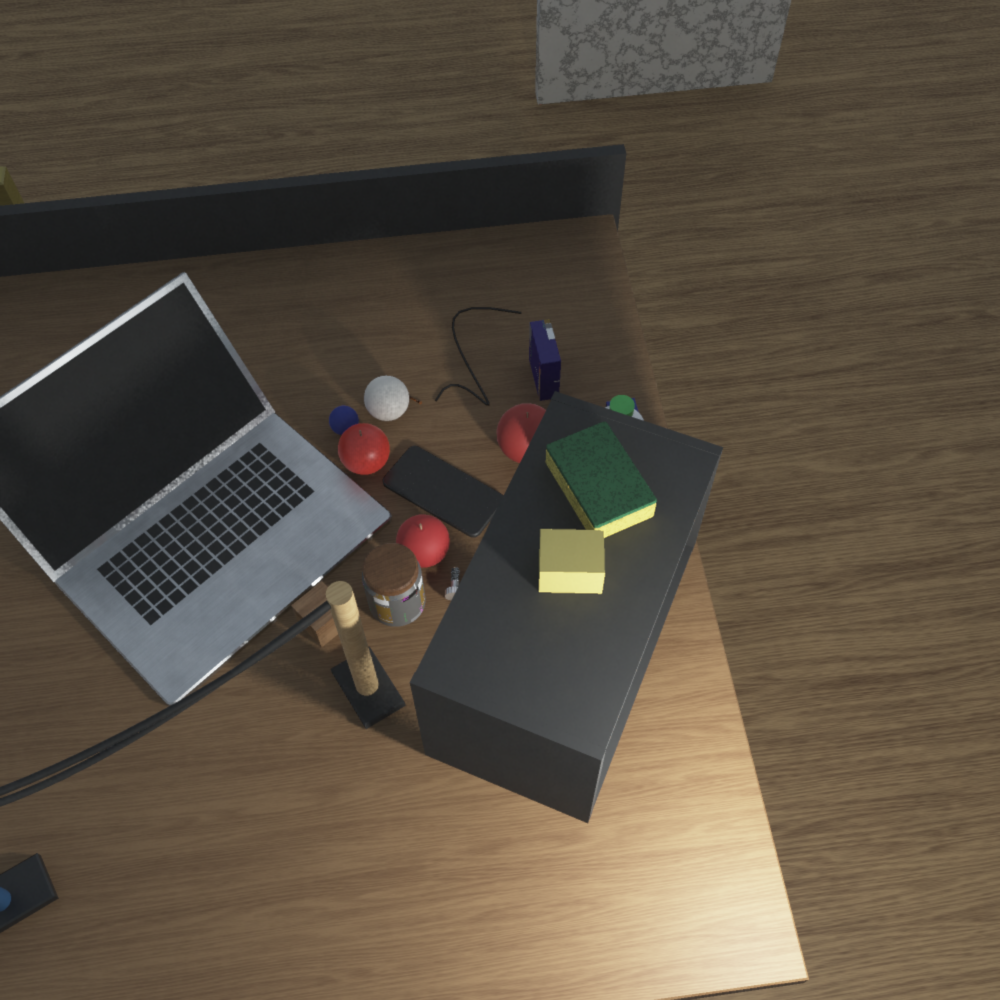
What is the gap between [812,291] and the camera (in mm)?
2467

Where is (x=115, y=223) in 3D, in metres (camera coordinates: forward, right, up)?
(1.584, -0.554, 0.399)

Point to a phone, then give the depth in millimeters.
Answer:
(443, 491), 1428 millimeters

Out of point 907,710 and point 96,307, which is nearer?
point 96,307

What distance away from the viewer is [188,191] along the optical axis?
1.566 meters

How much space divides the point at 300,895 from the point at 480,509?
20.11 inches

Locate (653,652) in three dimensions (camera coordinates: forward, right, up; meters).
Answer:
(1.317, 0.184, -0.183)

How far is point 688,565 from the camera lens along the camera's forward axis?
1.377 metres

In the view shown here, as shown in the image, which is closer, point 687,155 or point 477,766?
point 477,766

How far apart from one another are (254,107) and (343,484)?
1745 millimetres

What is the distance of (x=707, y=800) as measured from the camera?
1.224 meters

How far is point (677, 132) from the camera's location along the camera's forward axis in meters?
2.743

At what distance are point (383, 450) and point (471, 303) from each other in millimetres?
311

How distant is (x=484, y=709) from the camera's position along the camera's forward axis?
41.40 inches

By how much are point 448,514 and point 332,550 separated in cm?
15.4

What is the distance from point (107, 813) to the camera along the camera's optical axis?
48.18 inches

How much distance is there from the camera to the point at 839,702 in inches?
77.29

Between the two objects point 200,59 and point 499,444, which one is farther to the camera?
point 200,59
